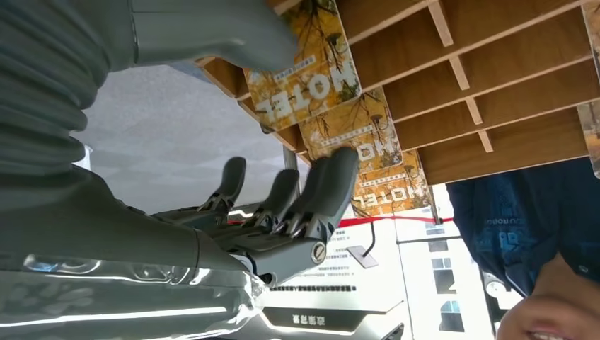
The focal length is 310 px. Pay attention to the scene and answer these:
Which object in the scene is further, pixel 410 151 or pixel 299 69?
pixel 410 151

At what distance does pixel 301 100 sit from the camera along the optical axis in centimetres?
12.6

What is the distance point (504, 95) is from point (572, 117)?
37 millimetres

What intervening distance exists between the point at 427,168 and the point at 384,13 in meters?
0.100

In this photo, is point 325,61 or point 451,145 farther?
point 451,145

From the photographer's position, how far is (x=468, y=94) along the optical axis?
0.410ft

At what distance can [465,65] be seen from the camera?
0.412 feet

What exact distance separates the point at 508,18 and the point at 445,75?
0.032m

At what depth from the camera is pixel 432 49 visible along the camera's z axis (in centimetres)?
11.5

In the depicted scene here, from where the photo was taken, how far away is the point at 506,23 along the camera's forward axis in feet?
0.331

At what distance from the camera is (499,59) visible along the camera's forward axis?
0.392 feet

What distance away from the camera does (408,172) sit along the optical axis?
17.8 cm

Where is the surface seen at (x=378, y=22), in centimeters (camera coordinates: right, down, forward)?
(2.8, -5.3, 10.6)

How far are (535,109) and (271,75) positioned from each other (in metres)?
0.114

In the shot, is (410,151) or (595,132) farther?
(410,151)

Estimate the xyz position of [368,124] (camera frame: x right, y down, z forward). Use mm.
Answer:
(34, -24, 149)

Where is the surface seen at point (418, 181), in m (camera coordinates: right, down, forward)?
(0.069, 0.004, 0.176)

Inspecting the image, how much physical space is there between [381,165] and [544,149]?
3.09 inches

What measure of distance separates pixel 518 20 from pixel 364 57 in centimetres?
5.4

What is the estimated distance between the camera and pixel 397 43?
123 mm

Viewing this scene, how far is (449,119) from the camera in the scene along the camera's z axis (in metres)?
0.148
